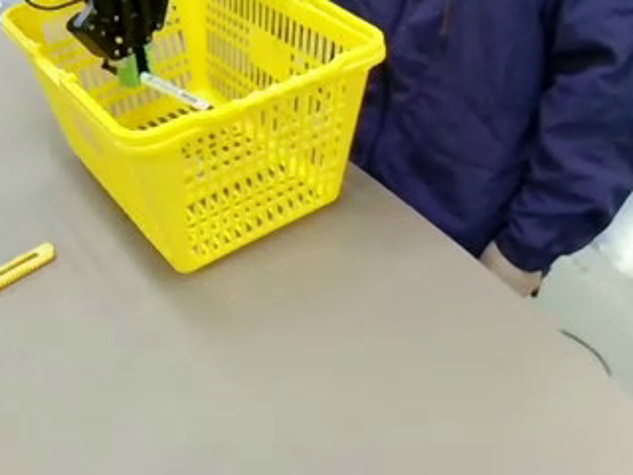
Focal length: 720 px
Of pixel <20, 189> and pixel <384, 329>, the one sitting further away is pixel <20, 189>.
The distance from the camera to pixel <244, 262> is 68 cm.
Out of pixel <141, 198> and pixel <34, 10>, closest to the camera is pixel <141, 198>.
